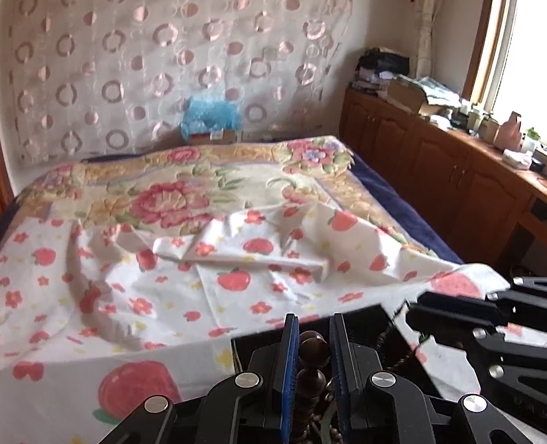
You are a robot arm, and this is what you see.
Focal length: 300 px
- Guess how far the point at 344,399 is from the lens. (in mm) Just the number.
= 69
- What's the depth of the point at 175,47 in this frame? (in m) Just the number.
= 1.507
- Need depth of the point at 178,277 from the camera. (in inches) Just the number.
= 26.1
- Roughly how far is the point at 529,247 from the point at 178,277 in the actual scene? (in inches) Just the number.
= 67.3
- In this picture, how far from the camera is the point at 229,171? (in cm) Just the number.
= 113.6
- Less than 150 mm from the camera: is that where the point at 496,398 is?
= yes
